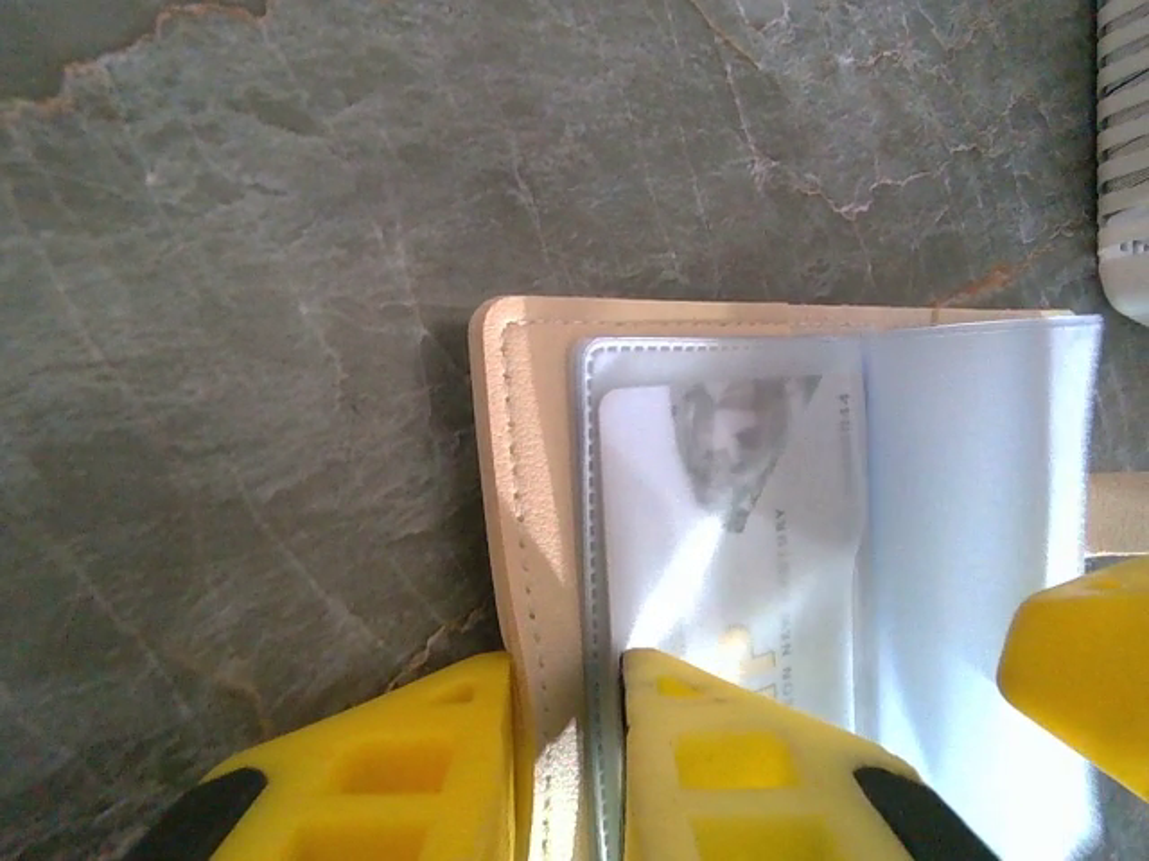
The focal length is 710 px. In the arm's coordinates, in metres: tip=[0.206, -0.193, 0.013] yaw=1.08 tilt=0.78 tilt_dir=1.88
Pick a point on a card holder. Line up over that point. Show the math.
Card holder: pixel (530, 539)
Spot straight below the gripper: (574, 693)
Offset right in the image ≈ -0.009 m
Offset up in the image ≈ 0.021 m
Image right, in the arm's axes = (cos(yaw), sin(yaw)) = (cos(1.08), sin(1.08)) = (0.471, 0.882)
Image up, in the arm's axes = (-sin(yaw), cos(yaw)) = (-0.882, 0.471)
Move = offset right * image right + offset up * image up = -0.009 * (0.471, 0.882) + 0.021 * (-0.882, 0.471) = (-0.023, 0.002) m
Target = tip + move = (0.206, -0.193) + (-0.023, 0.002) = (0.183, -0.191) m
Distance to move = sqrt((-0.023)^2 + 0.002^2) = 0.023 m
Lined up to begin with (within 0.02 m)? 0.023 >= 0.02, so no
